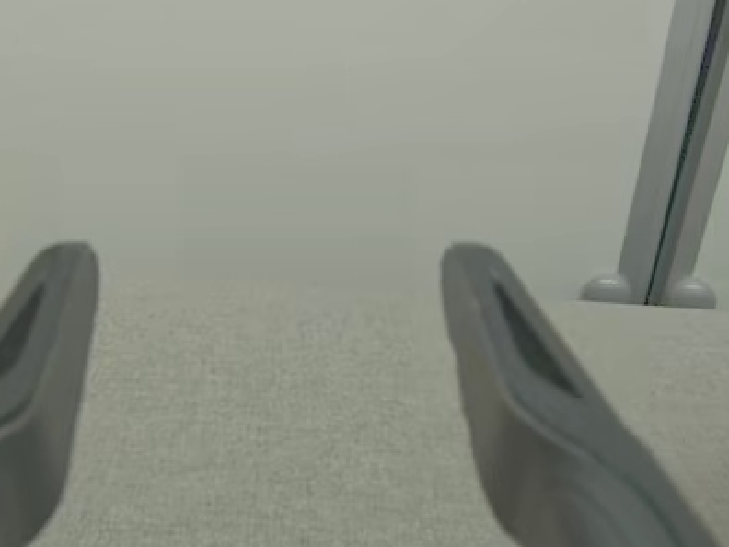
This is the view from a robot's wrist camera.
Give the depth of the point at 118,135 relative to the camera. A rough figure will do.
Around 73 centimeters

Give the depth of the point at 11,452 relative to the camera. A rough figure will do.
Around 8 centimeters

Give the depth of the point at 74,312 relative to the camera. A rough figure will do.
Around 9 centimeters

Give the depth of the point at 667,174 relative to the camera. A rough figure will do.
Around 75 centimeters

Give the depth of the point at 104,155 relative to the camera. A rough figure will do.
Around 73 centimeters

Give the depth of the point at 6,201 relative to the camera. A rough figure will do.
Around 75 centimeters

